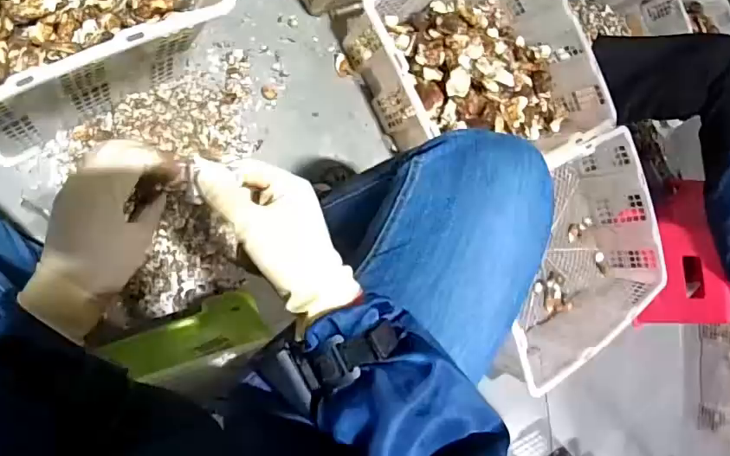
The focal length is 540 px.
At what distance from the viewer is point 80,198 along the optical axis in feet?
1.024

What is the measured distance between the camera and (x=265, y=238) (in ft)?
1.249

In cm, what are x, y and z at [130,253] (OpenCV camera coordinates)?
(-16.2, 1.6, 34.6)

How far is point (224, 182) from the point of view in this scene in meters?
0.386

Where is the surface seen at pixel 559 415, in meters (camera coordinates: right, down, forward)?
(0.493, 0.417, 1.173)

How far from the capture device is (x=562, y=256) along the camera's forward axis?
1.092 metres

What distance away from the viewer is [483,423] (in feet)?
1.235

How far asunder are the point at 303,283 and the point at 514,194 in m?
0.188

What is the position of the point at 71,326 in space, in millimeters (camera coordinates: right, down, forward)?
(-191, 64, 308)

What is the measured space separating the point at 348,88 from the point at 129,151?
2.057 ft

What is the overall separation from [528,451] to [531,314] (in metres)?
0.302

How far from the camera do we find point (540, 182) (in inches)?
17.35

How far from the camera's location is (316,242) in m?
0.398

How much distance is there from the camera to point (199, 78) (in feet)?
2.617

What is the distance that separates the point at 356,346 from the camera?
1.232 ft
